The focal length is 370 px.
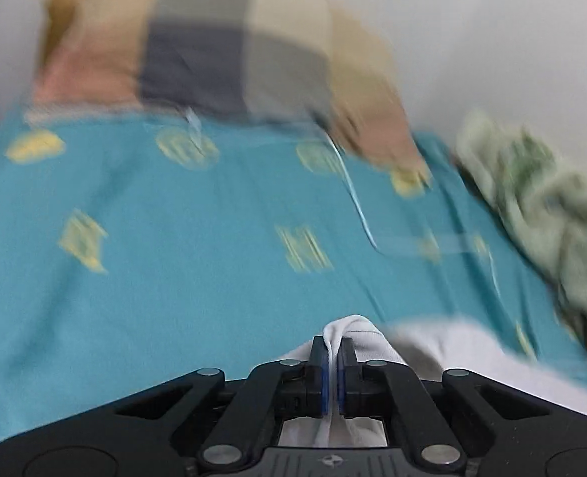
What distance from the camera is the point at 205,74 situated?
502 millimetres

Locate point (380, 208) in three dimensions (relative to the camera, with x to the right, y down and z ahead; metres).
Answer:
(0.105, -0.037, 0.448)

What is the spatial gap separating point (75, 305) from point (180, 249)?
0.317ft

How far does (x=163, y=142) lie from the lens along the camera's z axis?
0.40 metres

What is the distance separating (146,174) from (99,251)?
0.382 ft

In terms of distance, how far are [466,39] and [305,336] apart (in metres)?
1.19

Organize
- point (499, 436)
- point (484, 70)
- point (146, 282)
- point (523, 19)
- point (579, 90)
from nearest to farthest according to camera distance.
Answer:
point (499, 436), point (146, 282), point (579, 90), point (523, 19), point (484, 70)

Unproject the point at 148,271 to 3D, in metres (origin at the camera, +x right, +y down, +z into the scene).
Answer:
(-0.103, 0.022, 0.251)

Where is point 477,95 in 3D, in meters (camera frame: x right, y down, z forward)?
(0.563, -0.459, 1.008)

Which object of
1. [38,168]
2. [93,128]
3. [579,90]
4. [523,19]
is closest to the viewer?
[38,168]

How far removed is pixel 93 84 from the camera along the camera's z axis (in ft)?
1.41

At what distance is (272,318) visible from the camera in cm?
25.9

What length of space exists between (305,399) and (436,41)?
3.926ft

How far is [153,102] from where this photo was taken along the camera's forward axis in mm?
461

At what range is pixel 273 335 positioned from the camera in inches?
9.72

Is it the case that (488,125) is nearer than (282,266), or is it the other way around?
(282,266)

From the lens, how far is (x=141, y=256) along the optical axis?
0.26 meters

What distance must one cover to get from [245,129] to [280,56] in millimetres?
179

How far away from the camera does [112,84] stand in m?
0.44

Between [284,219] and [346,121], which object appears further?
[346,121]

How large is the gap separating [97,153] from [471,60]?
1.13m

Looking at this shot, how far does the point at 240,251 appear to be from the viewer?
30.2 cm

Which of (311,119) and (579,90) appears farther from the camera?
(579,90)
